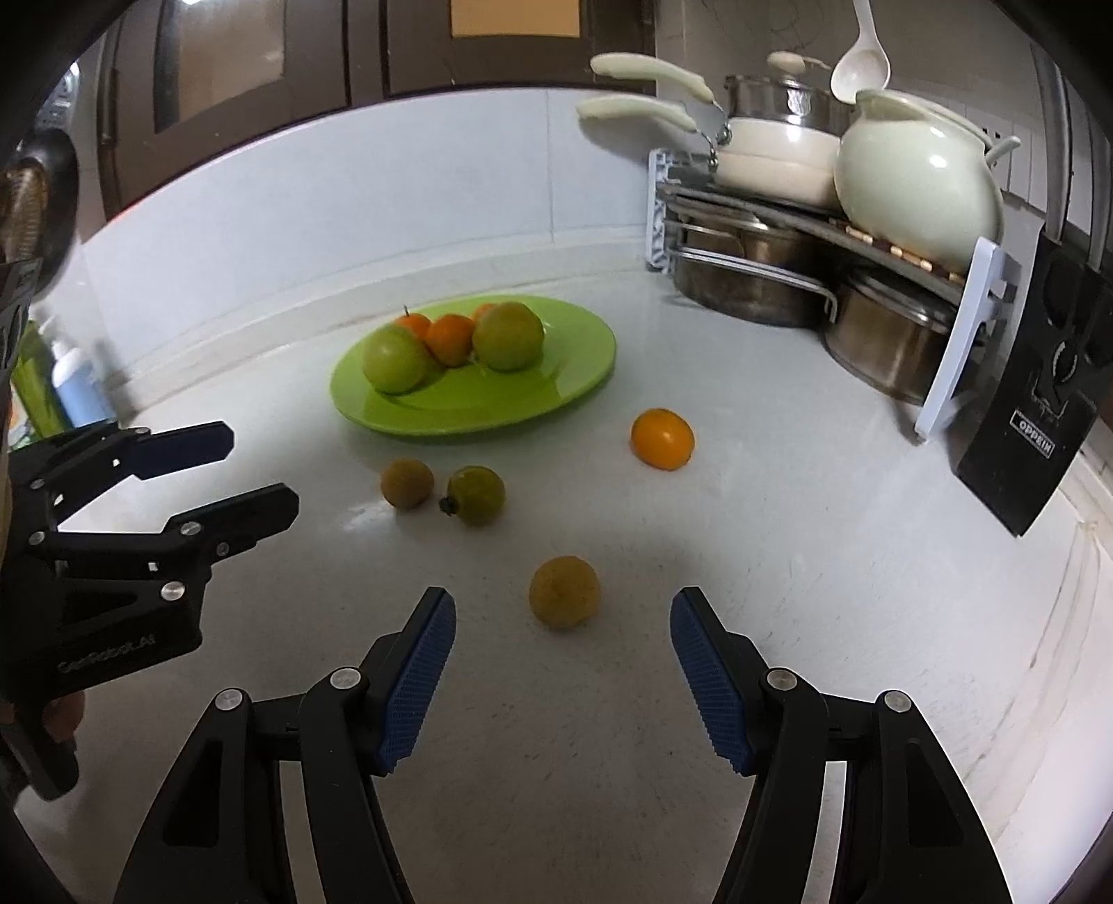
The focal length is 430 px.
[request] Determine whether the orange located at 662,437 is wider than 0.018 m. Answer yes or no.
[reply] yes
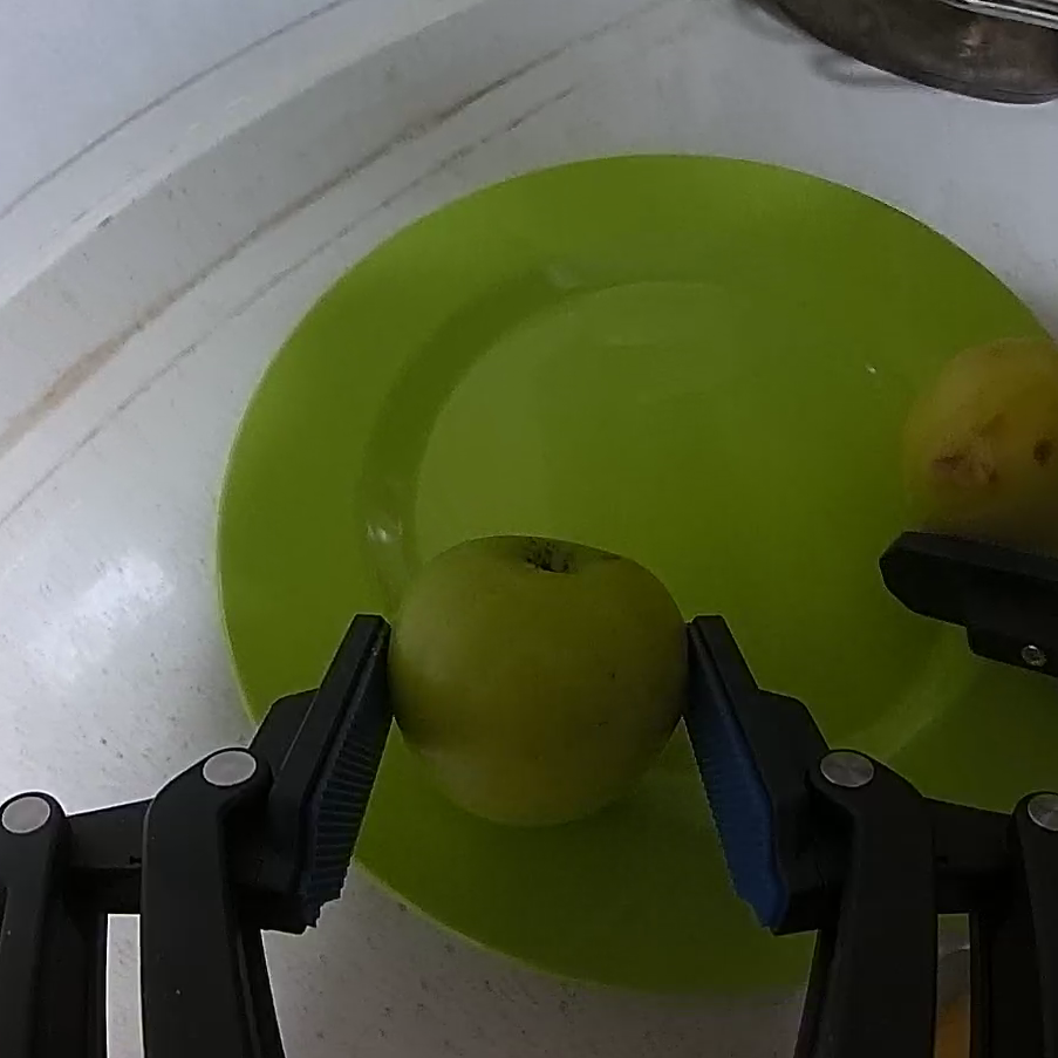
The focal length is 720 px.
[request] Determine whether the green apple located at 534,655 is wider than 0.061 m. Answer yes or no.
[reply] no
